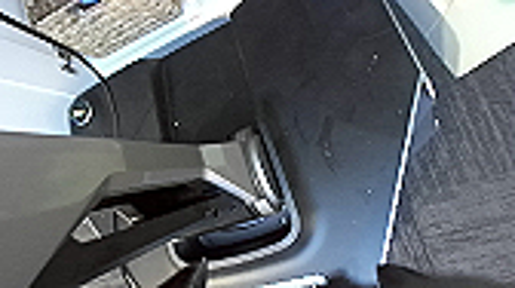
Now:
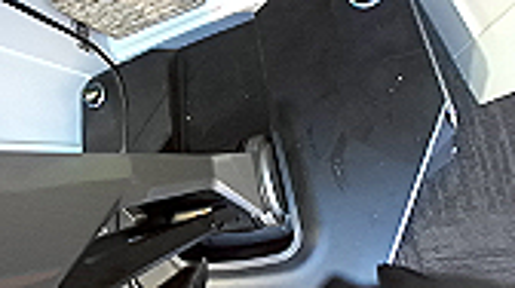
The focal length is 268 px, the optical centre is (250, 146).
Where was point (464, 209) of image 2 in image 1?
[458, 183]
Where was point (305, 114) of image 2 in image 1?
[288, 104]
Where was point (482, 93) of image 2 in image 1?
[457, 67]
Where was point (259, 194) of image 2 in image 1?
[252, 182]
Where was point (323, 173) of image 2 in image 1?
[313, 157]
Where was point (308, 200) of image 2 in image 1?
[302, 187]
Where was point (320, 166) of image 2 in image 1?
[310, 152]
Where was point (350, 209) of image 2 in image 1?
[344, 190]
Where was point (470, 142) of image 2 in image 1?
[454, 117]
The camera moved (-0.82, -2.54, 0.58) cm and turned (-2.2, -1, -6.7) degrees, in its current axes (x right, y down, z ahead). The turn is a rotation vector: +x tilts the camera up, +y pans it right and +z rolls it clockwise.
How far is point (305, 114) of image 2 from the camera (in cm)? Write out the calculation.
In image 1: (288, 104)
Lens distortion: small
With the camera's turn undone = (288, 104) rotated by (2.2, 1, 6.7) degrees = (298, 98)
Shift in y = 98 - 114 = -16 px
Pixels from centre = 98 - 146 = -48 px
Depth = (focal length * move down - pixels from centre * move ahead) / shift = (268 * (-2.54) - (-48) * 0.58) / (-16) = (-680.72 - (-27.84)) / (-16) = -652.88 / (-16) = 40.8 cm
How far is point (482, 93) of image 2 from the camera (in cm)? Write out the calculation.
In image 1: (457, 67)
Lens distortion: small
With the camera's turn undone = (457, 67) rotated by (2.2, 1, 6.7) degrees = (475, 80)
Shift in y = 80 - 93 = -13 px
Pixels from centre = 80 - 146 = -66 px
Depth = (focal length * move down - pixels from centre * move ahead) / shift = (268 * (-2.54) - (-66) * 0.58) / (-13) = (-680.72 - (-38.28)) / (-13) = -642.44 / (-13) = 49.4 cm
